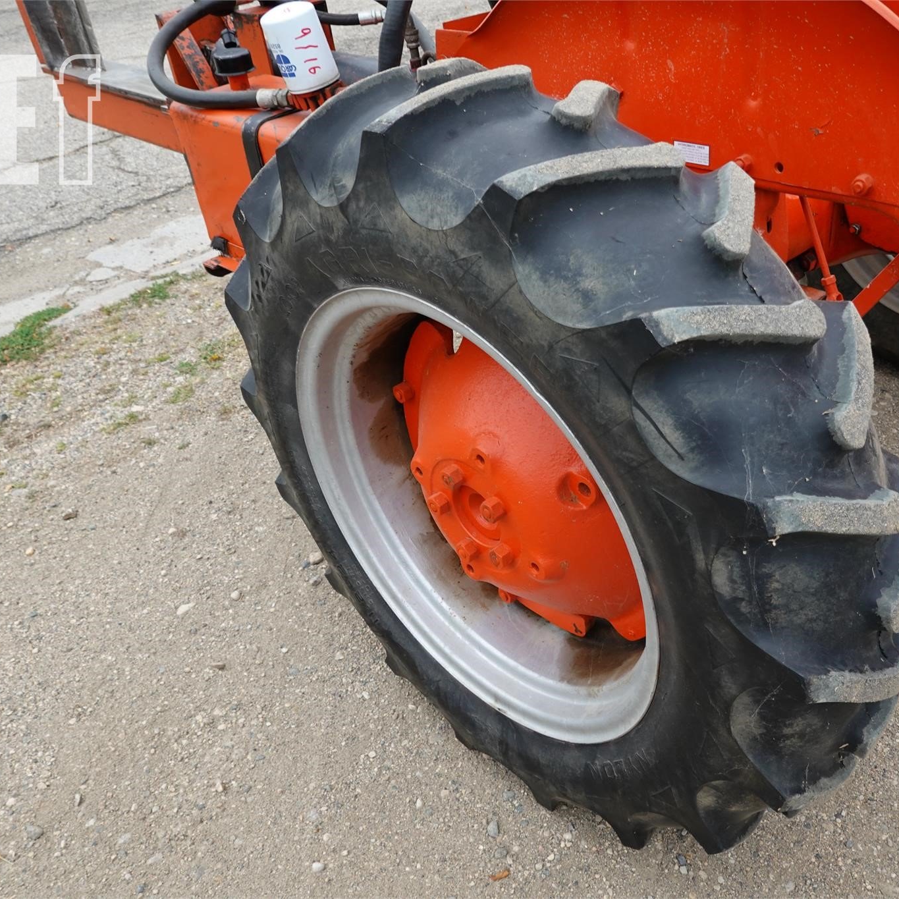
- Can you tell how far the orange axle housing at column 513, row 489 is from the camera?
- 154.8 cm
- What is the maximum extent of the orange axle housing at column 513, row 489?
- 52.0 cm
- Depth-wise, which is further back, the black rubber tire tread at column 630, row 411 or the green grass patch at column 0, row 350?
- the green grass patch
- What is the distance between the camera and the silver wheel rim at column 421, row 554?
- 180.2 cm
